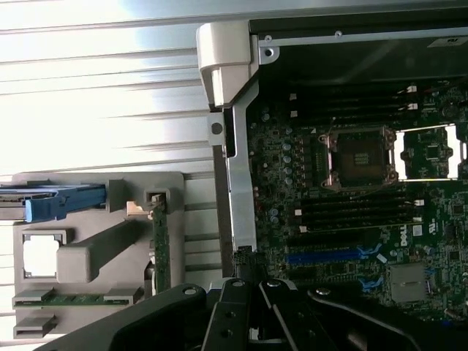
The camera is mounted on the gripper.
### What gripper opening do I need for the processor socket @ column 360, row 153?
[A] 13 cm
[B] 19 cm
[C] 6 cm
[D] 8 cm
[D] 8 cm

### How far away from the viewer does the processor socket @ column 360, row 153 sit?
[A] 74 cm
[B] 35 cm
[B] 35 cm

